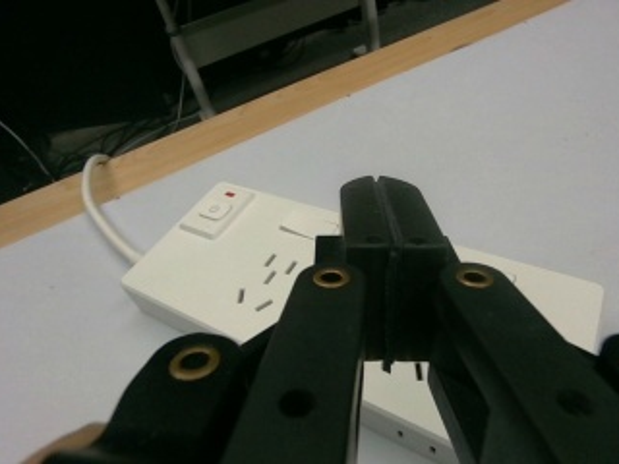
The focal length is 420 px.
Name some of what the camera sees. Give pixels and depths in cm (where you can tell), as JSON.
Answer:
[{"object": "rocker switch", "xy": [217, 205], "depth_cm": 25.1}, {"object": "white cord", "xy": [91, 205]}]

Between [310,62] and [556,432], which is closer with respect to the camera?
[556,432]

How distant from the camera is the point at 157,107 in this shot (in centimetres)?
177.8

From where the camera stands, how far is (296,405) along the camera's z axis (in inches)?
2.16

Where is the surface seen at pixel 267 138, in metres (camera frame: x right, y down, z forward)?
(-0.033, -0.076, 0.345)

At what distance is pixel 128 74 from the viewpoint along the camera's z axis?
1682 millimetres

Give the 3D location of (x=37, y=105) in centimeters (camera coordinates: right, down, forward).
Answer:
(-108.7, -51.0, 178.1)

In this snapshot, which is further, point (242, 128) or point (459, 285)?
point (242, 128)

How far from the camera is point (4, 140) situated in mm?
1546

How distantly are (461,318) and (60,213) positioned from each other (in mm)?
374

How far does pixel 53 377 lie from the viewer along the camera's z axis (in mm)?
226

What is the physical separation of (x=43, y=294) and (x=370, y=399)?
22.2cm

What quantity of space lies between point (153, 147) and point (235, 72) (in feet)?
5.743

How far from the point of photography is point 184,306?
0.207 meters

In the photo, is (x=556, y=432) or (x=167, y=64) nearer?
(x=556, y=432)

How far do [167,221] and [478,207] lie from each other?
0.205 metres

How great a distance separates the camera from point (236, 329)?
0.622 ft

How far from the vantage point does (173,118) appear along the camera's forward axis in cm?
181.2
